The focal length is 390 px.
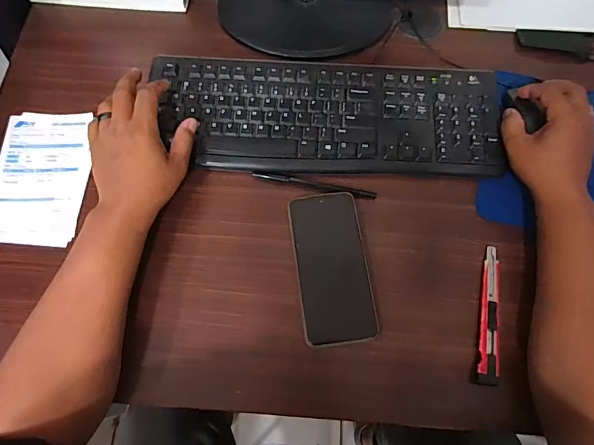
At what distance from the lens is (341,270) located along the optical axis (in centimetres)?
42.2

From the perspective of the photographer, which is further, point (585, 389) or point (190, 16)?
point (190, 16)

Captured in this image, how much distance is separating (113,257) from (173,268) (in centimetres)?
7.0

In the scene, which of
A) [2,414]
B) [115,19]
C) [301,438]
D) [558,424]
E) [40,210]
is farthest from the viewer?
[301,438]

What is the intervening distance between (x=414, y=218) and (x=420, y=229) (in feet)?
0.048

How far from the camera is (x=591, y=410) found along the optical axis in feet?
1.101

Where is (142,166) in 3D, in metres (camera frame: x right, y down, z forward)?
(-0.156, -0.057, 0.395)

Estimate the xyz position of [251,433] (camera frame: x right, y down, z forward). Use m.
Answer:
(-0.122, 0.569, 1.056)

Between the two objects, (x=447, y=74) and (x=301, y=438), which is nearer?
(x=447, y=74)

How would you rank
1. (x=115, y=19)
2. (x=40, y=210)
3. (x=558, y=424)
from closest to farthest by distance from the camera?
1. (x=558, y=424)
2. (x=40, y=210)
3. (x=115, y=19)

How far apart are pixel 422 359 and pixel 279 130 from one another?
301mm

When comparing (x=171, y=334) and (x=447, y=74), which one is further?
(x=447, y=74)

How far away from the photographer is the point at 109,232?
382mm

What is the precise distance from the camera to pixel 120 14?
55.7 cm

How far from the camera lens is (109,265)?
377 millimetres

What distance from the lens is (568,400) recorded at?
0.353m

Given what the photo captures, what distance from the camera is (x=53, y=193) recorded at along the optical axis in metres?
0.466

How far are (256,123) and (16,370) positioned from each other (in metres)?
0.343

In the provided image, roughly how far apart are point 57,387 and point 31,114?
1.155 feet

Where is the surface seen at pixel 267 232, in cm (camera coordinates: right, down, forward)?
(-3.3, 1.2, 44.1)

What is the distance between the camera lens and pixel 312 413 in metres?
0.391

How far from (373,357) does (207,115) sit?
33.7cm

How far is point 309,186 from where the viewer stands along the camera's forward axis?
458 mm
